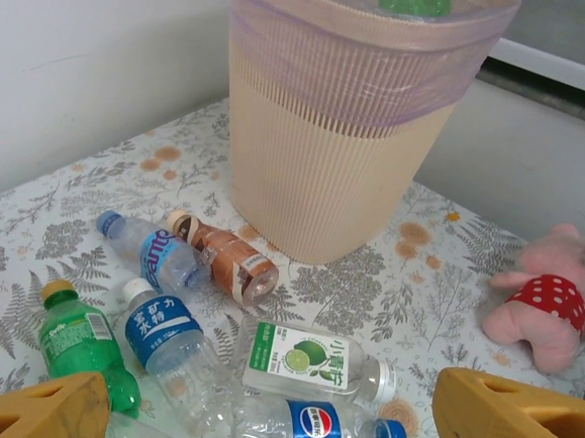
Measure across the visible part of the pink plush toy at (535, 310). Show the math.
Actual size ~ 15.7 cm
Edge pixels: (535, 241), (535, 366)
Size in the image = 366 - 241 = 125 px
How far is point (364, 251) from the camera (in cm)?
54.4
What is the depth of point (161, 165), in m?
0.618
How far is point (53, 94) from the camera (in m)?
0.571
